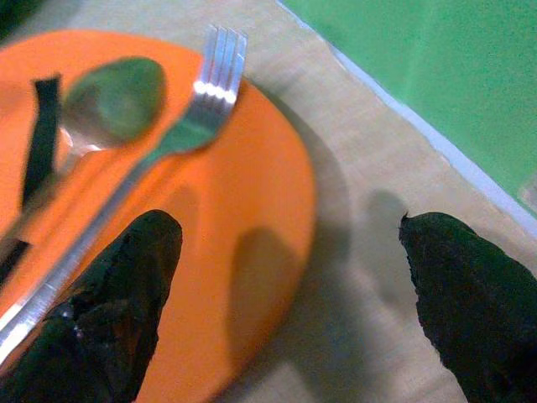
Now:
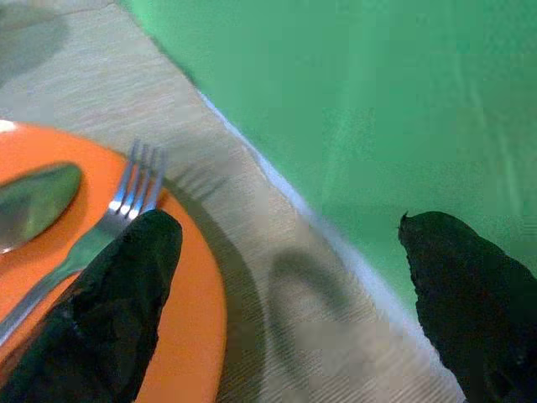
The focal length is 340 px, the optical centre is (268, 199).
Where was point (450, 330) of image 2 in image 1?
on the gripper
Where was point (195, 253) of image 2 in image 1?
[279, 134]
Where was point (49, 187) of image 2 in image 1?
[136, 83]
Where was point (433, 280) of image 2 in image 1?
on the gripper
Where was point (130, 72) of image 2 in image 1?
out of view
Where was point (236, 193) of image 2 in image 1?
[314, 84]
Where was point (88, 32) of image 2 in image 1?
out of view
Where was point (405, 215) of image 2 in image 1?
on the gripper
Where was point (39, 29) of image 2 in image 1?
out of view
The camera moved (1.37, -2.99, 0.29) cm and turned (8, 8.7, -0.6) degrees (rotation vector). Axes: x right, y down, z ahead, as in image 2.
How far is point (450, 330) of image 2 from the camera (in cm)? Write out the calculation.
In image 1: it moves with the camera, so can't triangulate
Depth by eye ≈ 7.6 cm
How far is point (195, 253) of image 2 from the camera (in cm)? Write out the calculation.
In image 1: (279, 134)
Lens distortion: small
Without the rotation = (279, 134) rotated by (-8, -8.7, 0.6) degrees = (228, 182)
Shift in y = 182 − 253 = -71 px
Pixels from centre = 182 − 199 = -17 px
Depth = (focal length × move down − pixels from centre × move ahead) ÷ shift = (340 × (-2.99) − (-17) × 0.29) ÷ (-71) = (-1016.6 − (-4.93)) ÷ (-71) = -1011.67 ÷ (-71) = 14.2 cm
